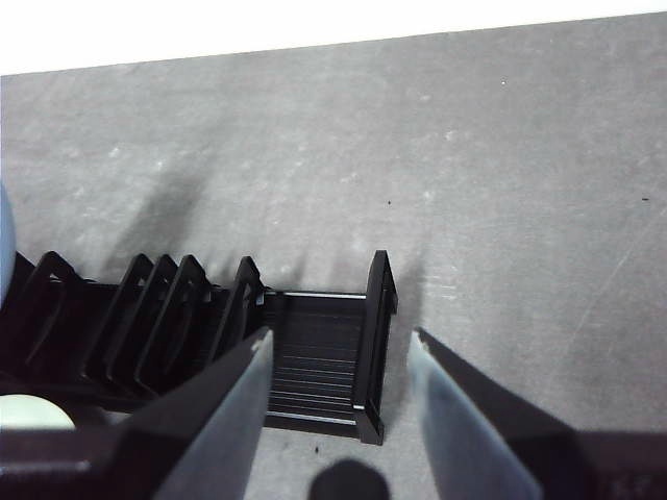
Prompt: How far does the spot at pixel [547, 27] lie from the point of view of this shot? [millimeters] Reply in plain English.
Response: The spot at pixel [547, 27] lies at roughly 576 mm from the camera.

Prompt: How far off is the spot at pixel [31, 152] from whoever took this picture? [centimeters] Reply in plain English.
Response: The spot at pixel [31, 152] appears at a camera distance of 64.9 cm.

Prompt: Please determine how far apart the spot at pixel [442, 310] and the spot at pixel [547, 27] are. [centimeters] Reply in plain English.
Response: The spot at pixel [547, 27] lies at a distance from the spot at pixel [442, 310] of about 40.7 cm.

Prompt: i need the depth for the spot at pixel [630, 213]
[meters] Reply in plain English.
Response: Seen from the camera, the spot at pixel [630, 213] lies at a depth of 0.406 m.

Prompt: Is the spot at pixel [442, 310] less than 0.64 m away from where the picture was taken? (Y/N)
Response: Y.

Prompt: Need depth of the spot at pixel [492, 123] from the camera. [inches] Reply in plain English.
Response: The range from the camera to the spot at pixel [492, 123] is 19.7 in.

